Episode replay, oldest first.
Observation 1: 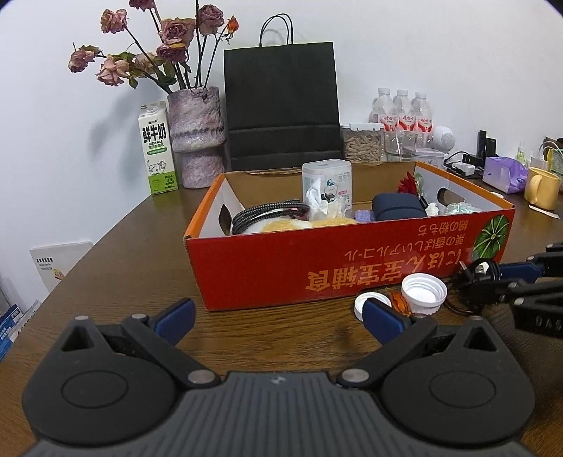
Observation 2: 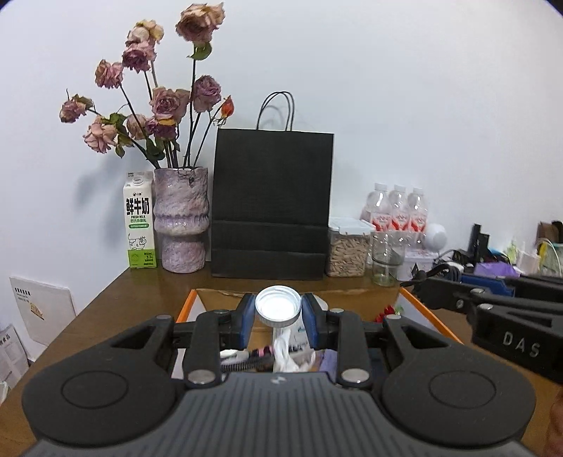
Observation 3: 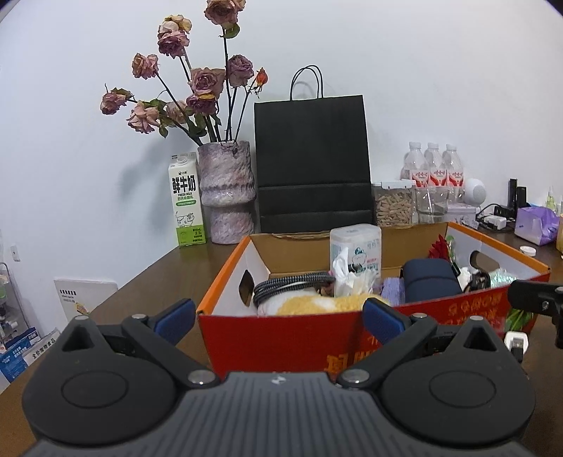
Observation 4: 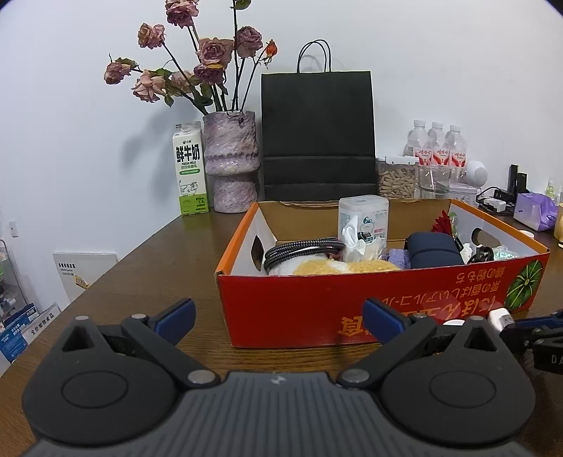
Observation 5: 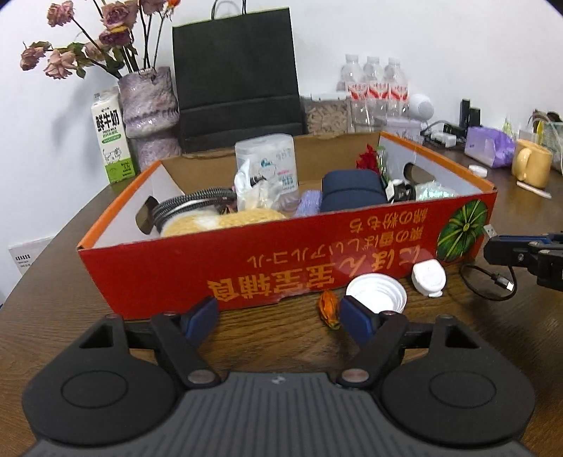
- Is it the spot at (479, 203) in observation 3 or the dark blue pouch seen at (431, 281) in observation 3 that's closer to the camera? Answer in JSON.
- {"result": "dark blue pouch seen at (431, 281) in observation 3"}
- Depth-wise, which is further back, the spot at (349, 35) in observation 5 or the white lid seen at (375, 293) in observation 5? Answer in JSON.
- {"result": "spot at (349, 35) in observation 5"}
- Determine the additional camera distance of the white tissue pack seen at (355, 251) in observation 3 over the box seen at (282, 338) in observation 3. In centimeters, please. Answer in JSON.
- {"result_cm": 13.4}
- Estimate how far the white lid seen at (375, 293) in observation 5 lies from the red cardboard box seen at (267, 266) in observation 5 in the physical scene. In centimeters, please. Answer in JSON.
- {"result_cm": 7.6}
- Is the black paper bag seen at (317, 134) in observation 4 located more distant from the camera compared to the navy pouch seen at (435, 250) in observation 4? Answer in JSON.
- {"result": true}
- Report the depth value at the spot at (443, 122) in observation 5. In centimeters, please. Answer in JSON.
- {"result_cm": 64.7}
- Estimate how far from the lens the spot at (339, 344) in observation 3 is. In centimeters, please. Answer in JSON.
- {"result_cm": 16.9}
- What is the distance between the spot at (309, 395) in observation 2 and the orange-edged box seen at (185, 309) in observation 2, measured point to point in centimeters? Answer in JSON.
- {"result_cm": 29.1}
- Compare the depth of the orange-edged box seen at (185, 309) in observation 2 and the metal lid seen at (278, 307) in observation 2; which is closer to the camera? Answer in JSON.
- {"result": "metal lid"}
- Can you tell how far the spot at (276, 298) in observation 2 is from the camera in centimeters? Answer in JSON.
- {"result_cm": 14.5}
